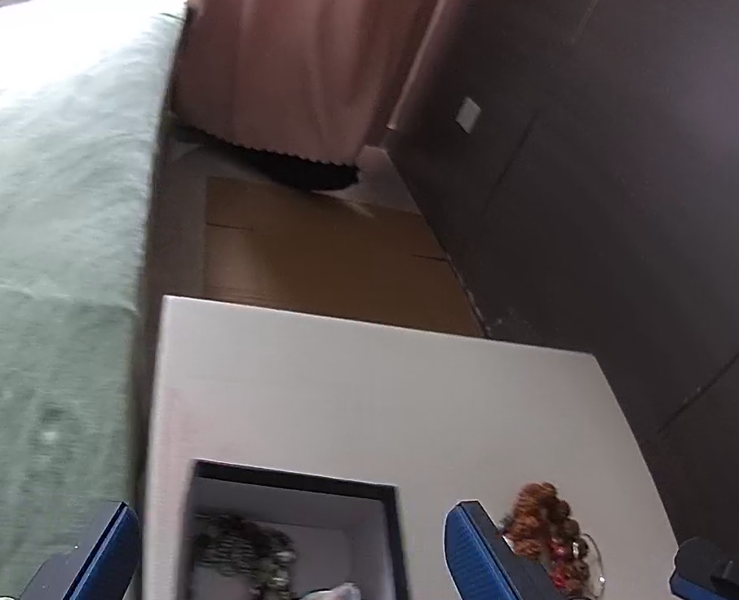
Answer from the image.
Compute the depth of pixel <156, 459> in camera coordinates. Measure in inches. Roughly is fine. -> around 10 in
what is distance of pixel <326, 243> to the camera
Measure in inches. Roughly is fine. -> around 50 in
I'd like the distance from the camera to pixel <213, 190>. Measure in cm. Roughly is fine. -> around 128 cm
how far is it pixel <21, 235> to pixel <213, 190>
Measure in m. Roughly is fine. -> around 0.97 m
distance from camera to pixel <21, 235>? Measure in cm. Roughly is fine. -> around 34 cm
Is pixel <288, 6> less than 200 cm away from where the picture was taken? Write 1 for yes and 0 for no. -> 1
